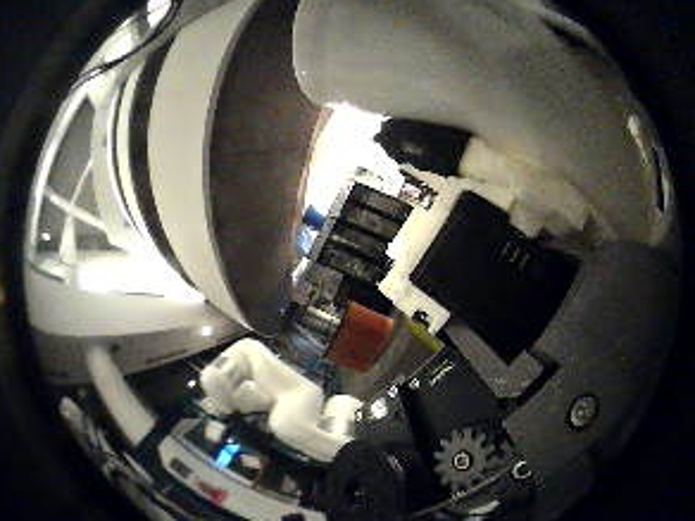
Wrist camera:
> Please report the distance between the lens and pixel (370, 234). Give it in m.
3.75 metres
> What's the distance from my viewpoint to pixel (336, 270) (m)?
3.88 metres
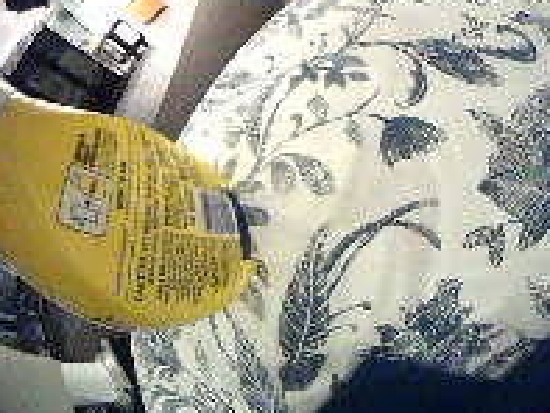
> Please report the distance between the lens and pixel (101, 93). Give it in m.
2.33 metres
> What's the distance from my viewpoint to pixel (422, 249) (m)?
0.10 metres
